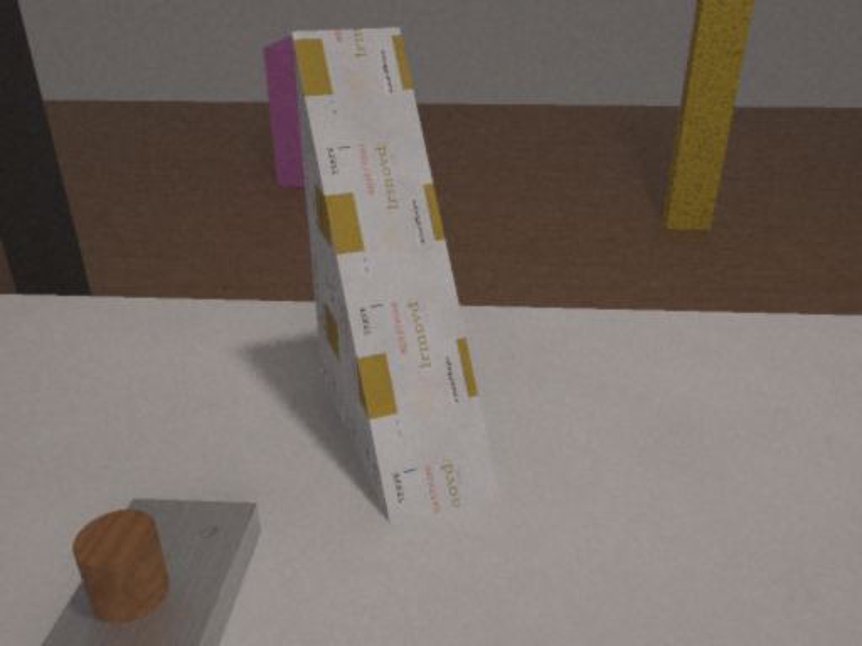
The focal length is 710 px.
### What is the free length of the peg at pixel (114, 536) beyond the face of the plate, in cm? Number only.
2.3

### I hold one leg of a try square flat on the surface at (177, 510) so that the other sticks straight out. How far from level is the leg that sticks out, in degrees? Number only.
90

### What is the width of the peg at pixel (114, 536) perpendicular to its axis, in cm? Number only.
2.2

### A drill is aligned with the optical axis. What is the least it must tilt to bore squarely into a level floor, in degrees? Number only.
62

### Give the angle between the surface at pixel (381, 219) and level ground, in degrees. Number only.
56

